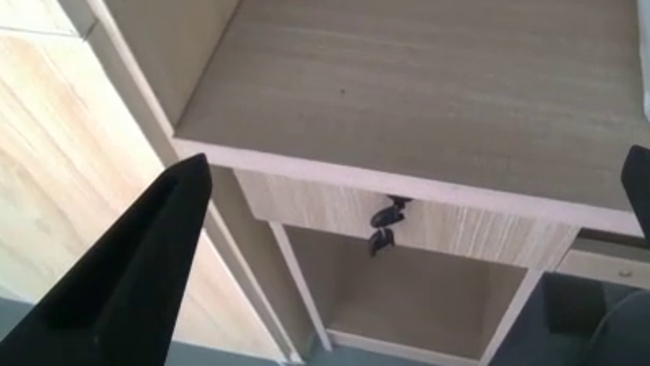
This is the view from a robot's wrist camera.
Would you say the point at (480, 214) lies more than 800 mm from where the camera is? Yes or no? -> No
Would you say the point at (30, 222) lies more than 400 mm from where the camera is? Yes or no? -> Yes
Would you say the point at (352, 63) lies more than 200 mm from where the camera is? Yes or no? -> Yes
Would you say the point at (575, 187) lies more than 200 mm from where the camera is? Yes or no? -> Yes
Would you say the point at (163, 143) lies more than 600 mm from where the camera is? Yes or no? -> No
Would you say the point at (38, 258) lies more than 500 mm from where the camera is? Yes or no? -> Yes
